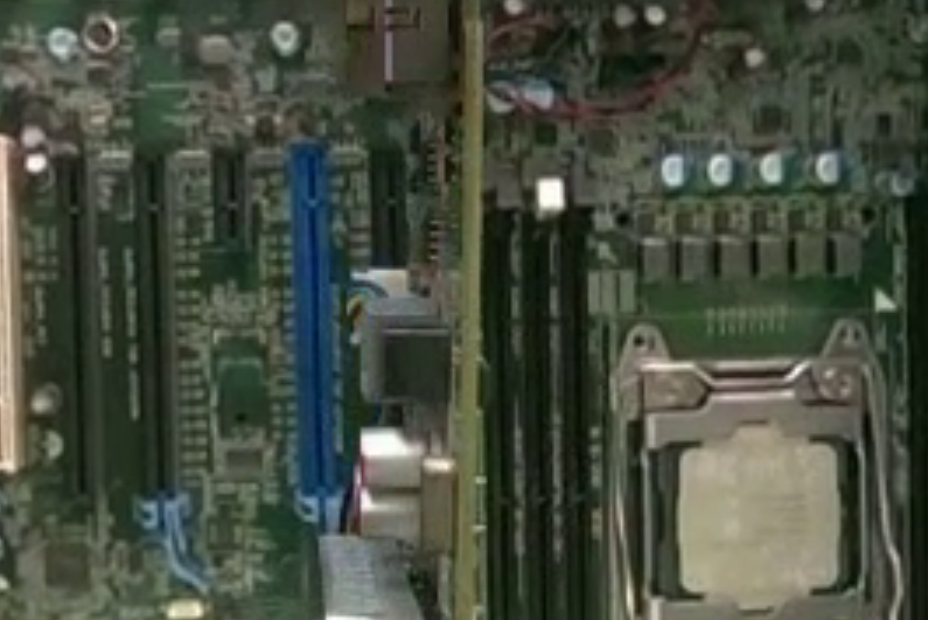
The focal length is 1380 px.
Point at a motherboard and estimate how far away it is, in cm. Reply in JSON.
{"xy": [782, 618], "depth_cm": 36.6}
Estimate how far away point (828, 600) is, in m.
0.366
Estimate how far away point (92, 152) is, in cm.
36.5
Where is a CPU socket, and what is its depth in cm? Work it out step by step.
Location: (751, 481)
Edges: (612, 516), (892, 506)
Apparent span = sqrt((892 - 612)^2 + (516 - 506)^2) = 280 px
Actual span: about 7.5 cm
Distance from the camera = focal length * actual span / apparent span = 1380 * 7.5 / 280 = 37.0 cm
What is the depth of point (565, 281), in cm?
36.5
